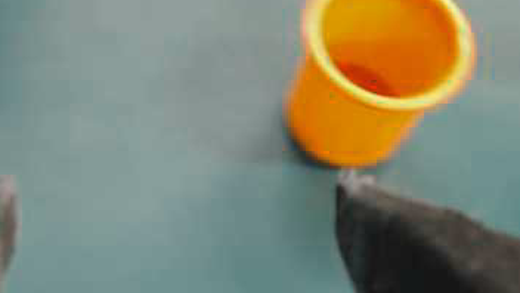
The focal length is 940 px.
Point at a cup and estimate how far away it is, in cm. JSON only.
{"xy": [389, 42], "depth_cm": 37.2}
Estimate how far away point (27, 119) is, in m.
0.381
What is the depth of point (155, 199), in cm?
36.8
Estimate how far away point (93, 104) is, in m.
0.386
